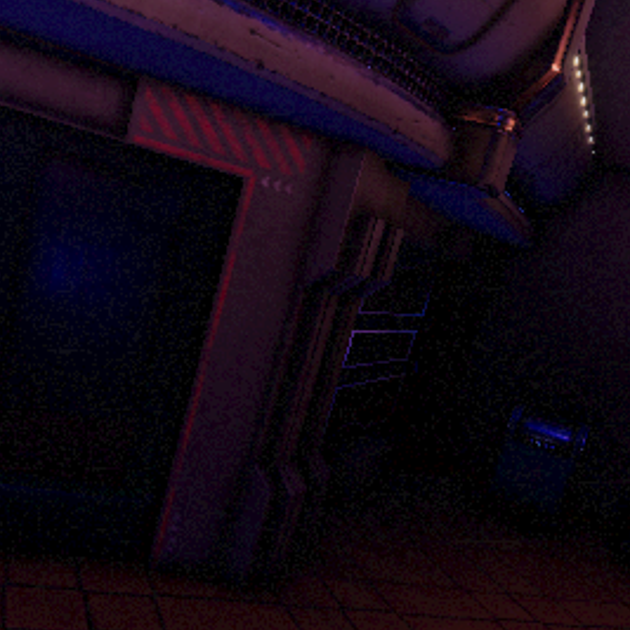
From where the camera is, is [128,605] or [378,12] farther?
[128,605]

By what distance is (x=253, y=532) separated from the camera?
4.88 metres

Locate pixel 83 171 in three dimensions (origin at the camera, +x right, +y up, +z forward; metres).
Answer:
(-1.33, 0.79, 4.36)

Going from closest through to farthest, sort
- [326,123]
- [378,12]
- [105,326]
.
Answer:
[378,12]
[326,123]
[105,326]

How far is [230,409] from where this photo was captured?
15.8 feet

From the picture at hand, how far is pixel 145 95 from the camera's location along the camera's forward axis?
4.30m

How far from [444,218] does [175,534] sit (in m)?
4.79

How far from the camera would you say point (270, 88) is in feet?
12.0

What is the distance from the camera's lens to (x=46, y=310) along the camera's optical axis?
4405mm

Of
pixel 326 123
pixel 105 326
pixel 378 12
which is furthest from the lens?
pixel 105 326

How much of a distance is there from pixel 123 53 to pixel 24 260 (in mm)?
1320

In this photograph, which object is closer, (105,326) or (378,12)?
(378,12)

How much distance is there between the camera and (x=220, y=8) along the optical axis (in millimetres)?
3270

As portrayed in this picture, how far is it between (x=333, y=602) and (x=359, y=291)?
2190 millimetres

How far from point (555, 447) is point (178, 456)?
16.7 feet

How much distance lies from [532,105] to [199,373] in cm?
264

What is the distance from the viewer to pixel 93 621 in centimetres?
401

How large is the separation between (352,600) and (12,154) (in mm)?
3622

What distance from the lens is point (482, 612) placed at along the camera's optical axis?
5615 mm

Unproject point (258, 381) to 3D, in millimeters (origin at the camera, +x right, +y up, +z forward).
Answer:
(-376, -450, 4844)

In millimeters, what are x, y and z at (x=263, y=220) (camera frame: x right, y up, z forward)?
(-328, 544, 4666)

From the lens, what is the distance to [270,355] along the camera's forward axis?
484 centimetres
